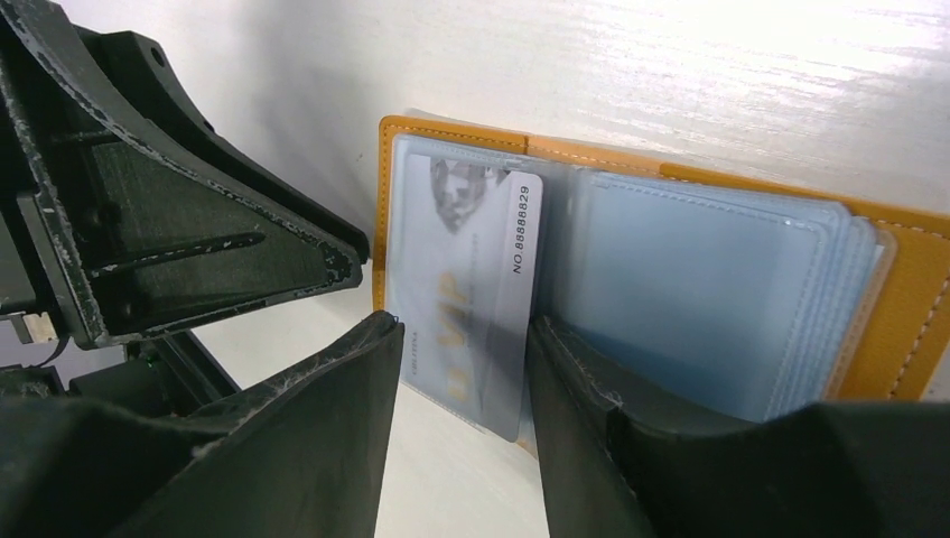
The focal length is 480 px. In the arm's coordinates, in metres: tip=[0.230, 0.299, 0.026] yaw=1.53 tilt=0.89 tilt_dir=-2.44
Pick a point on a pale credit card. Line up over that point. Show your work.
Pale credit card: pixel (459, 260)
Where the gripper would land: (479, 319)
Offset right in the picture ≈ -0.009 m
Offset up in the picture ≈ 0.019 m
Picture right, in the arm's axes = (cos(yaw), sin(yaw)) = (cos(1.53), sin(1.53)) = (0.041, 0.999)
Picture up, in the arm's axes = (-sin(yaw), cos(yaw)) = (-0.999, 0.041)
Move = offset right * picture right + offset up * picture up = -0.009 * (0.041, 0.999) + 0.019 * (-0.999, 0.041) = (-0.019, -0.008) m
Goal = tip + move = (0.230, 0.299) + (-0.019, -0.008) = (0.211, 0.291) m
Distance to move = sqrt((-0.019)^2 + (-0.008)^2) = 0.021 m
Lined up to begin with (within 0.02 m)? 0.021 >= 0.02, so no
